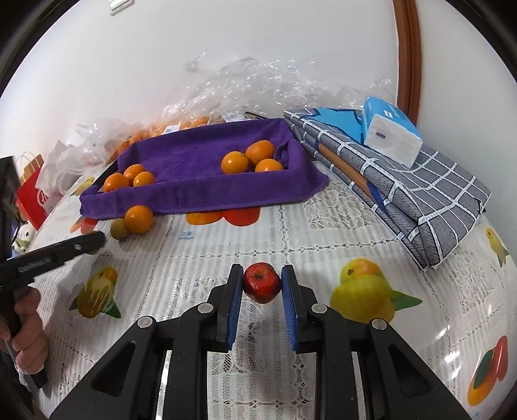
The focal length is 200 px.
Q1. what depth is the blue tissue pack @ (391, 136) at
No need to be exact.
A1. About 0.22 m

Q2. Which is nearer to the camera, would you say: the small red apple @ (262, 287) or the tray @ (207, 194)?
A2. The small red apple

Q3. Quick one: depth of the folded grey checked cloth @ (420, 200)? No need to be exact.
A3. About 0.15 m

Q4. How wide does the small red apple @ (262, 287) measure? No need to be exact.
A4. About 0.02 m

